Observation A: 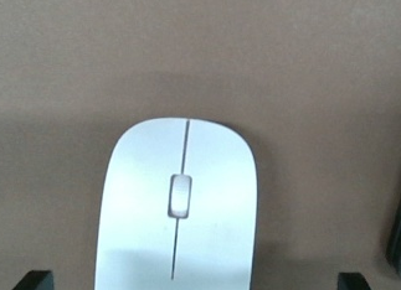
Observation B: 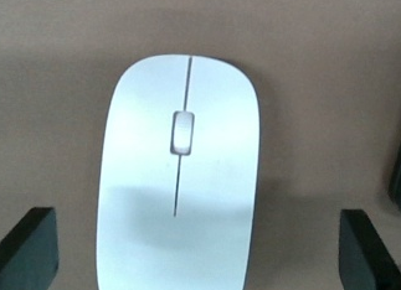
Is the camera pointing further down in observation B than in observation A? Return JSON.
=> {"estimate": "yes"}
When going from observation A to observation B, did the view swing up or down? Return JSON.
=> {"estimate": "down"}
